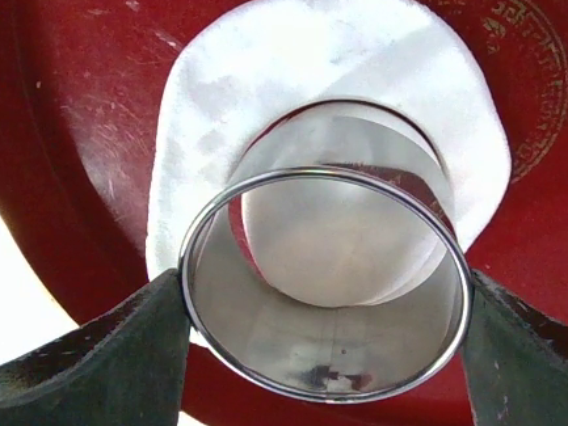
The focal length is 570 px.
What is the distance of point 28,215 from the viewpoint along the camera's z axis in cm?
20.3

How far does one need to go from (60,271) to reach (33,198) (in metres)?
0.03

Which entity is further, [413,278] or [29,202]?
[29,202]

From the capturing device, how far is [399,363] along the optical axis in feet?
0.47

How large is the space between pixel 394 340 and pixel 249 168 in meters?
0.06

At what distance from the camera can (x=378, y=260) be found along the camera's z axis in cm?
15.8

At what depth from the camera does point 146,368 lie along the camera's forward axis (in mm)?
109

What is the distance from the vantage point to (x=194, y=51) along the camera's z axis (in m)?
0.16

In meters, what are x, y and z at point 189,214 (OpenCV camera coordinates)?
(-0.029, 0.000, 0.180)

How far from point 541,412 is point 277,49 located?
0.11 metres

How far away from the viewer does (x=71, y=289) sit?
21.1 cm

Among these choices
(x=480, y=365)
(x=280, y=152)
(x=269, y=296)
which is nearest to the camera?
(x=480, y=365)

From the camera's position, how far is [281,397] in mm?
227

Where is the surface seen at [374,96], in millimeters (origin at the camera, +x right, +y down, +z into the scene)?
(26, -33, 161)

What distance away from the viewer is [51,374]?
0.08 m

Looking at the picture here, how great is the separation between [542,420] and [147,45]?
0.15m

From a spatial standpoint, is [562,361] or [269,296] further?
[269,296]

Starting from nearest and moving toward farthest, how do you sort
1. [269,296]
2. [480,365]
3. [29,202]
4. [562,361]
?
1. [562,361]
2. [480,365]
3. [269,296]
4. [29,202]

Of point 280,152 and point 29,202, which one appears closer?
point 280,152

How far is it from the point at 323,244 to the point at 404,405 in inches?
3.94

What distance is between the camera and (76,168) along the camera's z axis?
20.8 centimetres

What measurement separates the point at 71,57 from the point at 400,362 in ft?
0.47

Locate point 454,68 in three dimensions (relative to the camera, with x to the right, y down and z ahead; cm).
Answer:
(4.8, -4.0, 15.5)
